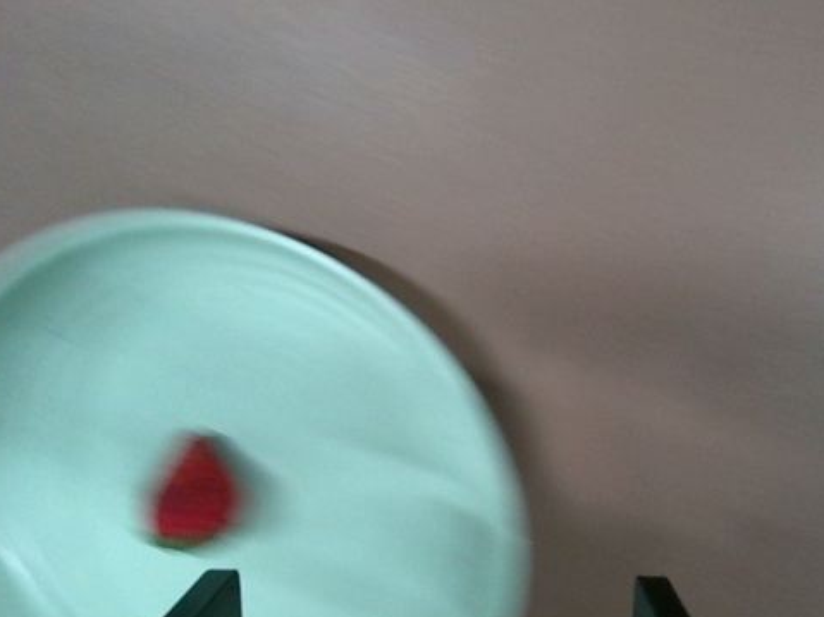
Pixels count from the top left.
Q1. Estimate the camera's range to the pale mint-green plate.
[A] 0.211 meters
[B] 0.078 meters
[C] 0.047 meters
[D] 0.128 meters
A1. A

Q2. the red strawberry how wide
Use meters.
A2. 0.026 meters

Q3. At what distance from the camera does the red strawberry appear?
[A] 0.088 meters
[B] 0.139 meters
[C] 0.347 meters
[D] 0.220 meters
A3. D

